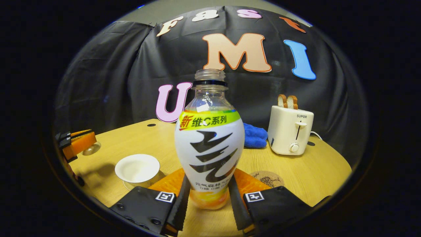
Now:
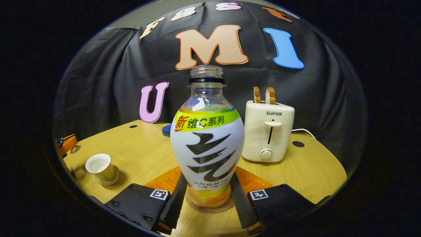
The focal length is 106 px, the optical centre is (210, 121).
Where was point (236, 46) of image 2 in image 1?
[261, 55]
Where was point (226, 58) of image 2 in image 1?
[253, 66]
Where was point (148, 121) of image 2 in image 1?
[166, 120]
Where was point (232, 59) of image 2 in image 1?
[258, 67]
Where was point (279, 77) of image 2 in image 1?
[295, 86]
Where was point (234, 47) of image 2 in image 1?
[260, 56]
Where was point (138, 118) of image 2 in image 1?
[155, 116]
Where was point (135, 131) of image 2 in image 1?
[154, 130]
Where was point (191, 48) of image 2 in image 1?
[219, 52]
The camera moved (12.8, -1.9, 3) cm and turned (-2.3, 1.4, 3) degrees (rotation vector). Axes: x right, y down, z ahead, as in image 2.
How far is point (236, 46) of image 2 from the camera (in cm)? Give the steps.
Match in image 1: (261, 55)
Lens distortion: too large to triangulate
Depth ~ 42.3 cm
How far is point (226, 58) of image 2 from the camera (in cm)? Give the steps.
Match in image 1: (253, 66)
Lens distortion: too large to triangulate
Depth ~ 47.0 cm
